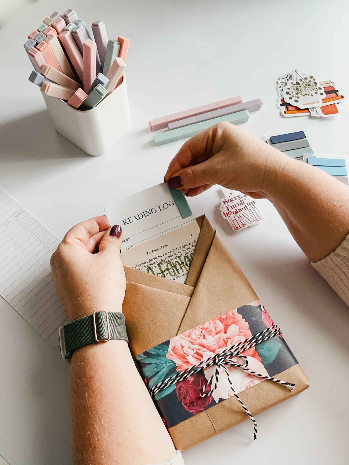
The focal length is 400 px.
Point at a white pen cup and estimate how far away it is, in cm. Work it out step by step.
Position in the image: (92, 121)
Opposite edges: (53, 124), (130, 117)
Apparent size = sqrt((130 - 53)**2 + (124 - 117)**2) = 77 px
True size ~ 8.6 cm
Depth = focal length * true size / apparent size = 400 * 8.6 / 77 = 44.7 cm
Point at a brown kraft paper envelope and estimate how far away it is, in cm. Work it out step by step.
Position in the image: (189, 312)
Opposite edges: (196, 219), (236, 423)
Apparent size = sqrt((236 - 196)**2 + (423 - 219)**2) = 208 px
True size ~ 19.7 cm
Depth = focal length * true size / apparent size = 400 * 19.7 / 208 = 37.9 cm
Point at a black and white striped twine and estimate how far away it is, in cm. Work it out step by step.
Position in the image: (223, 363)
Opposite edges: (149, 393), (280, 333)
Apparent size = sqrt((280 - 149)**2 + (393 - 333)**2) = 144 px
True size ~ 13.0 cm
Depth = focal length * true size / apparent size = 400 * 13.0 / 144 = 36.1 cm
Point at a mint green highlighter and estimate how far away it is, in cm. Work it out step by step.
Position in the image: (198, 127)
Opposite edges: (154, 140), (249, 113)
Apparent size = sqrt((249 - 154)**2 + (140 - 113)**2) = 99 px
True size ~ 12.2 cm
Depth = focal length * true size / apparent size = 400 * 12.2 / 99 = 49.3 cm
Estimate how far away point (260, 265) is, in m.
0.436
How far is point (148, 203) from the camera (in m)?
0.419
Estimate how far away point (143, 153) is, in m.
0.497
